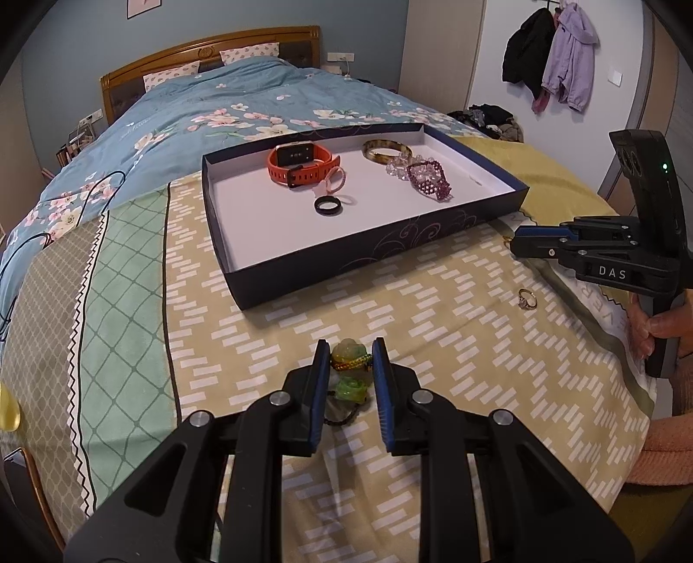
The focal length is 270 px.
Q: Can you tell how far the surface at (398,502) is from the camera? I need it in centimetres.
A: approx. 8.6cm
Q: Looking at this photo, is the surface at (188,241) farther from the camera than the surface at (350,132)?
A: nope
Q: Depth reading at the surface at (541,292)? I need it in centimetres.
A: approx. 17.4cm
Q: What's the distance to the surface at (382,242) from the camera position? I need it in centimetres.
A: approx. 16.7cm
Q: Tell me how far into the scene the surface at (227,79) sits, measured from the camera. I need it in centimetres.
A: approx. 119.5cm
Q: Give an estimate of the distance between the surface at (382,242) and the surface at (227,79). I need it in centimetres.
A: approx. 179.4cm
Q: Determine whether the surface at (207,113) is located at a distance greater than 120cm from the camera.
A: nope
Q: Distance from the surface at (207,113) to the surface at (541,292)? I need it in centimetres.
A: approx. 86.2cm
